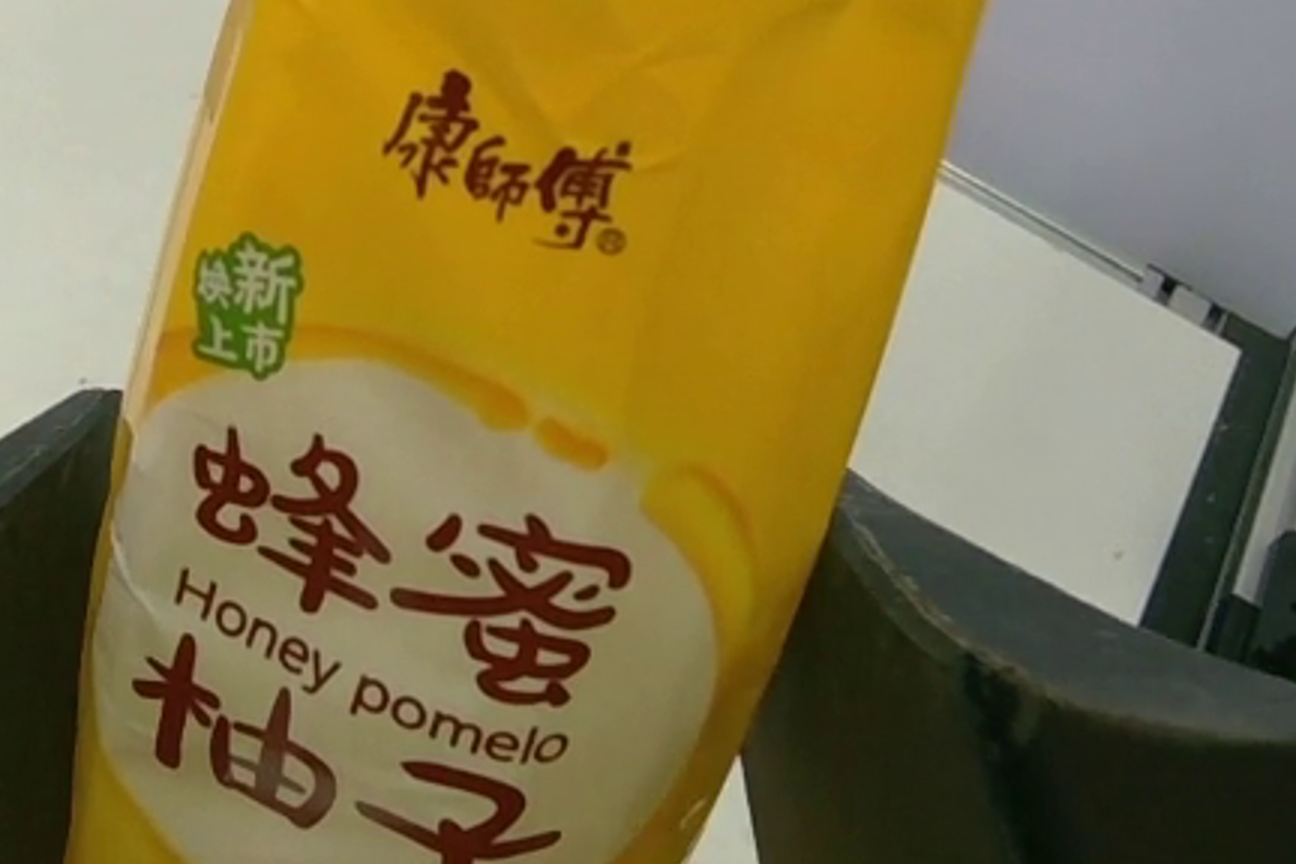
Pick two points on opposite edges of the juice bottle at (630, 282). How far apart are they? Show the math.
True size ≈ 4.9 cm
Edges: (188, 167), (879, 348)
Apparent size = sqrt((879 - 188)^2 + (348 - 167)^2) = 714 px
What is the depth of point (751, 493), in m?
0.09
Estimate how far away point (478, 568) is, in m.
0.09
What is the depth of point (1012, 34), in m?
0.78
